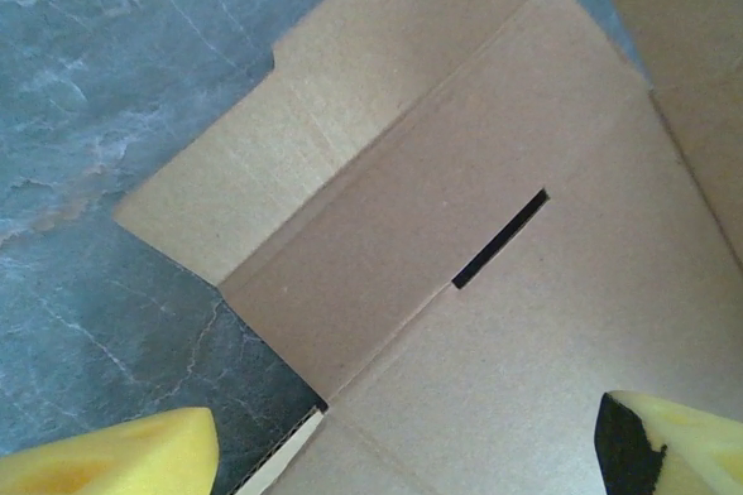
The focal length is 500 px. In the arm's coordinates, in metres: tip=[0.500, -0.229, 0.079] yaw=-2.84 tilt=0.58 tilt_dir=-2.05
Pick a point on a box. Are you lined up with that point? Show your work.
Box: pixel (447, 118)
Going straight down, the gripper lands at: (323, 343)
Error right in the picture ≈ 0.040 m
Error up in the picture ≈ 0.067 m
Picture right, in the arm's axes = (cos(yaw), sin(yaw)) = (cos(-2.84), sin(-2.84)) = (-0.955, -0.297)
Picture up, in the arm's axes = (-sin(yaw), cos(yaw)) = (0.297, -0.955)
Move = error right * picture right + error up * picture up = 0.040 * (-0.955, -0.297) + 0.067 * (0.297, -0.955) = (-0.018, -0.076) m
Goal = tip + move = (0.500, -0.229) + (-0.018, -0.076) = (0.482, -0.305) m
Distance to move = sqrt((-0.018)^2 + (-0.076)^2) = 0.078 m
Lined up (within 0.02 m)? 0.078 >= 0.02, so no
